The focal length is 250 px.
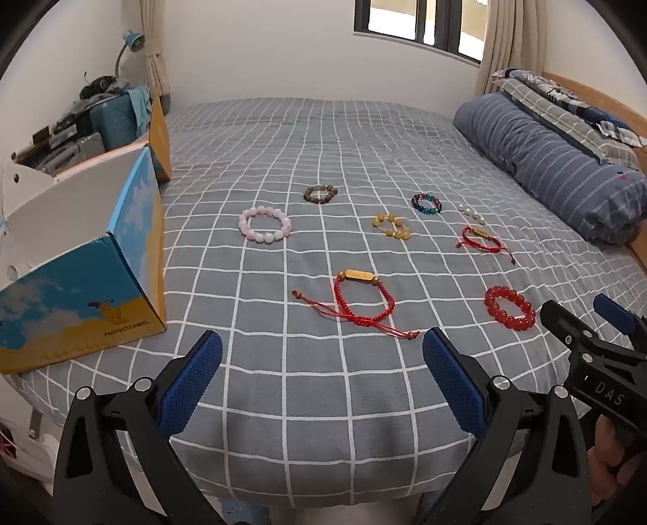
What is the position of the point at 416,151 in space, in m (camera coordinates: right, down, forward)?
(0.298, -0.356, 0.682)

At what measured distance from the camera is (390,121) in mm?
885

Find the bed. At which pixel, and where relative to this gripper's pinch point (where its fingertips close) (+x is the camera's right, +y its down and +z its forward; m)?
[323,383], offset (0.002, 0.057, 0.047)

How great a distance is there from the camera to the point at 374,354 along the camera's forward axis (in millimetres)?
197

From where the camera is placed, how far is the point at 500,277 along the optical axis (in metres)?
0.28

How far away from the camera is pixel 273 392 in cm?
17.0

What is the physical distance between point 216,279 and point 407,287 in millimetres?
203

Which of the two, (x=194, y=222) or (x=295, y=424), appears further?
(x=194, y=222)

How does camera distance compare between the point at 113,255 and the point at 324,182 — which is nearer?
the point at 113,255

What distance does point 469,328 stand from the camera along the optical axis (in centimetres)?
21.5

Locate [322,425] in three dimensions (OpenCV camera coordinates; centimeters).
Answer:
(0.0, 11.6, 15.3)

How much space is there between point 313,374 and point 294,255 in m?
0.14

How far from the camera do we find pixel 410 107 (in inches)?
40.29

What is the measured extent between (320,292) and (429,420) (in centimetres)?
15.8

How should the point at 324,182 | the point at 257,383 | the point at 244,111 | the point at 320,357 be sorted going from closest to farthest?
the point at 257,383 → the point at 320,357 → the point at 324,182 → the point at 244,111

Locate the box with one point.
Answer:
[101, 291]

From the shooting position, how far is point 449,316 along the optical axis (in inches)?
8.92

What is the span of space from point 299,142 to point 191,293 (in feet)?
1.87

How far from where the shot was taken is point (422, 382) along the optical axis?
0.17 meters
